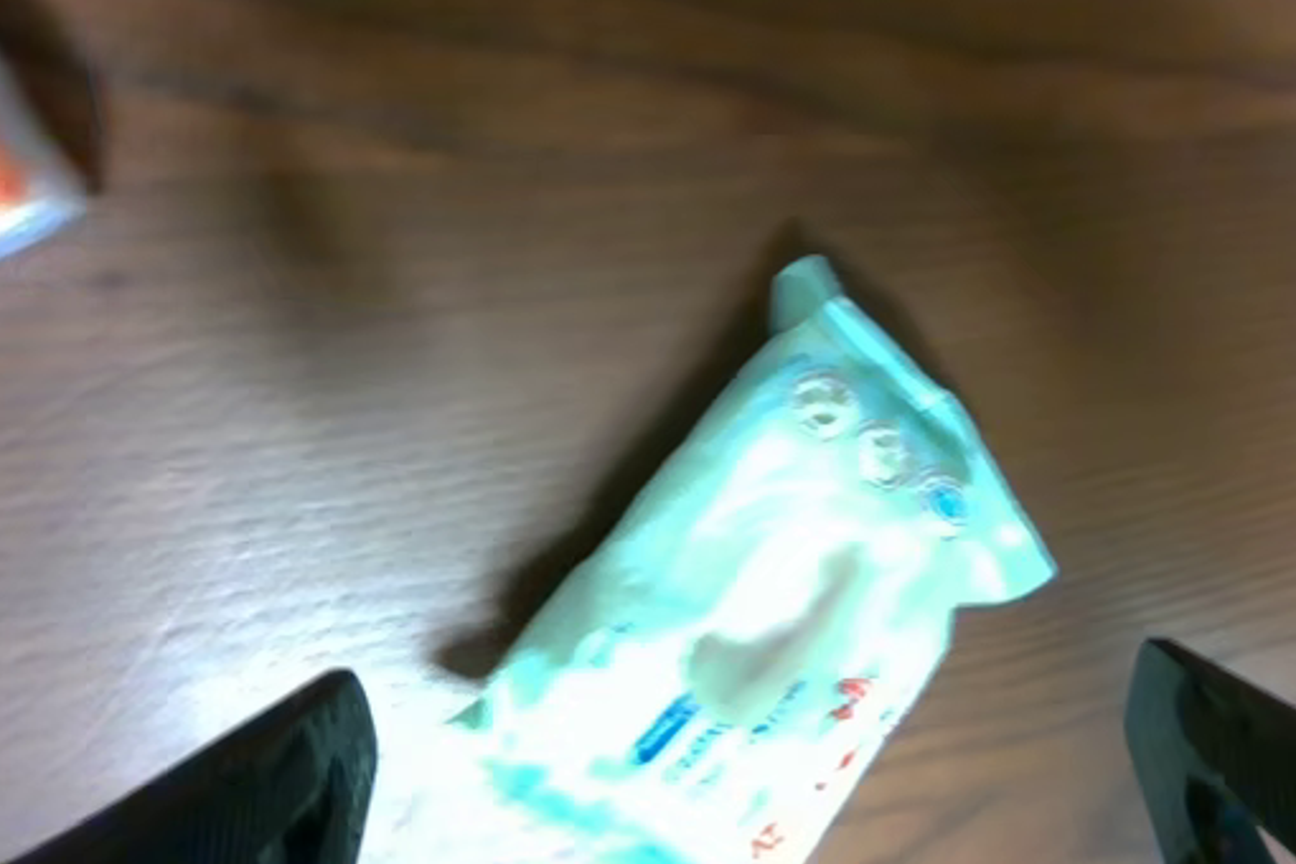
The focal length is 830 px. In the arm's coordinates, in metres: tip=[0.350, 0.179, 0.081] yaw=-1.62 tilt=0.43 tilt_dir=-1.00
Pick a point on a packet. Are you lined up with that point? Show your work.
Packet: at (700, 692)
Going straight down, the gripper lands at: (601, 542)
Offset right in the picture ≈ 0.015 m
Offset up in the picture ≈ -0.027 m
Picture right, in the arm's axes = (cos(yaw), sin(yaw)) = (cos(-1.62), sin(-1.62)) = (-0.049, -0.999)
Picture up, in the arm's axes = (-sin(yaw), cos(yaw)) = (0.999, -0.049)
Move = offset right · picture right + offset up · picture up = 0.015 · (-0.049, -0.999) + (-0.027) · (0.999, -0.049) = (-0.028, -0.014) m
Target = tip + move = (0.350, 0.179) + (-0.028, -0.014) = (0.322, 0.165) m
Distance to move = √((-0.028)² + (-0.014)²) = 0.031 m
Lined up (within 0.02 m)? 0.031 ≥ 0.02, so no
